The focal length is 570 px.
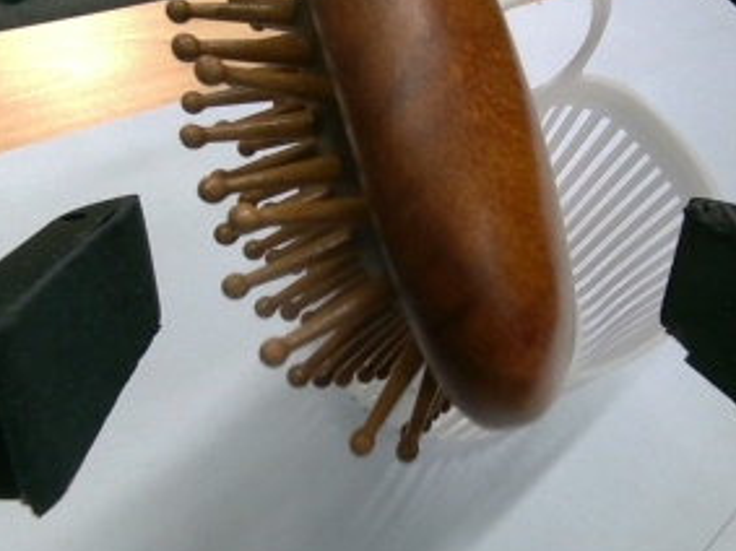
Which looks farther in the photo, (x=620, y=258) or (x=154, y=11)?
(x=154, y=11)

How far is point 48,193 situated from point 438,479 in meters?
0.199

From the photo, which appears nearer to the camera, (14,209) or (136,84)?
(14,209)

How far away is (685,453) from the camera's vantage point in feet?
0.811

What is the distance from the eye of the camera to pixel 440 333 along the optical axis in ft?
0.165

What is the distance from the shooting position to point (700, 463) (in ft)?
0.809

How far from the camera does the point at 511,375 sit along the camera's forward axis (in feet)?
0.166

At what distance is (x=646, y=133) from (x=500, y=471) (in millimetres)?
143

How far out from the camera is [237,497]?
0.198 meters

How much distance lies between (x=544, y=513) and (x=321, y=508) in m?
0.089

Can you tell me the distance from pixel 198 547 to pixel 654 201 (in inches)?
8.13

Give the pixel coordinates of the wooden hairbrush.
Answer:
(435, 185)

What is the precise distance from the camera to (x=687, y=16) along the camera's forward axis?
447 millimetres

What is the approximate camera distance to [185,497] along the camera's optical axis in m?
0.194

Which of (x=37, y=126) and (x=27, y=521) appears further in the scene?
(x=37, y=126)

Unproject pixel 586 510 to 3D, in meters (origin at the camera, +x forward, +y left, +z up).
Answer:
(0.224, -0.088, -0.094)

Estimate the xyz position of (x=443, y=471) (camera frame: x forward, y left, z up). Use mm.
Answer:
(219, -29, -76)

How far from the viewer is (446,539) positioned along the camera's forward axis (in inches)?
8.14
